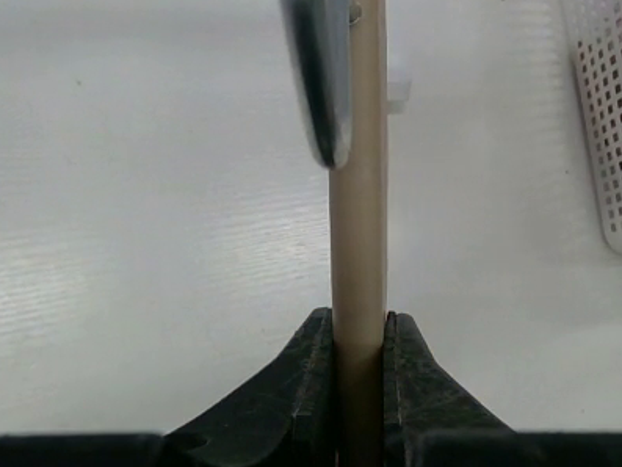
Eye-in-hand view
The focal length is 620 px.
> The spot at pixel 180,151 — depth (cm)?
Roughly 36.2 cm.
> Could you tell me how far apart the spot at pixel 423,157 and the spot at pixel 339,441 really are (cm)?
~32.0 cm
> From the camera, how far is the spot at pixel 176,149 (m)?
About 0.361 m from the camera.
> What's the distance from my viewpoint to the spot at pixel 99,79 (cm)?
Estimated at 35.3 cm.
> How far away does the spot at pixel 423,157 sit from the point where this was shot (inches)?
Depth: 16.3 in.
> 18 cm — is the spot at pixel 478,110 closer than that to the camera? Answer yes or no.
No.
